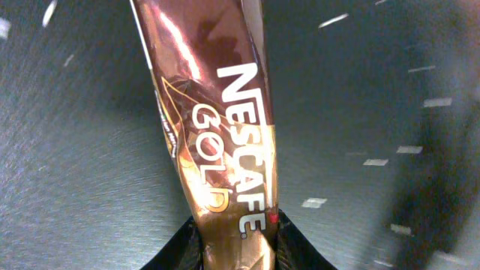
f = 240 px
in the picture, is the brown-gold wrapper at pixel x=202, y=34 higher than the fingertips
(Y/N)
Y
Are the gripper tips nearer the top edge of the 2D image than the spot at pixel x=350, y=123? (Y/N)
N
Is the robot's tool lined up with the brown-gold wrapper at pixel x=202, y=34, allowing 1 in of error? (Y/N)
N
